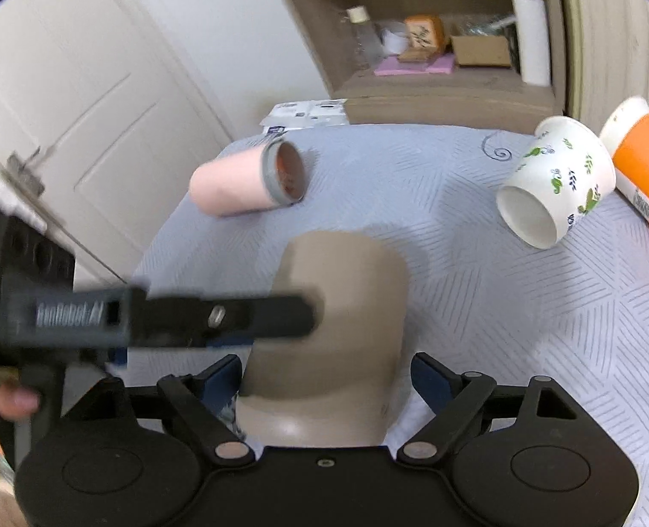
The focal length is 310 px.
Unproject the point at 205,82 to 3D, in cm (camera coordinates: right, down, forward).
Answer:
(-52.9, -82.2, 118.9)

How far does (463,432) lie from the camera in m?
0.061

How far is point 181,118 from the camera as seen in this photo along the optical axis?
1.182m

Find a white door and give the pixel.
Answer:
(73, 98)

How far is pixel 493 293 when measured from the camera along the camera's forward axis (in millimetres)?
176

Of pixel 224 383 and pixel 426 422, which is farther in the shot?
pixel 426 422

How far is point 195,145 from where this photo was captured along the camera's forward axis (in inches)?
50.43

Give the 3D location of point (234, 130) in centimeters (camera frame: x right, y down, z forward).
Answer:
(-43.7, -65.3, 141.0)

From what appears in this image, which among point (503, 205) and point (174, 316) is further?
point (503, 205)

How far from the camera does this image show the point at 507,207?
189 millimetres

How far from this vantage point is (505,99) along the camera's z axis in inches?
16.93

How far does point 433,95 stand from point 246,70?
0.887 metres

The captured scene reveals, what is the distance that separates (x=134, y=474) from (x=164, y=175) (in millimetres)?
1384

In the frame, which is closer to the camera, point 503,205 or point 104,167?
point 503,205

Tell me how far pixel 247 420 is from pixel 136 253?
1.297 m

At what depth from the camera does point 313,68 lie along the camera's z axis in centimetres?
96.2

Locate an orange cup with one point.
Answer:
(645, 171)

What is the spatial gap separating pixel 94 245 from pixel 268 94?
90.7 cm

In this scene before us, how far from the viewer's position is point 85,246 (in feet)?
3.155
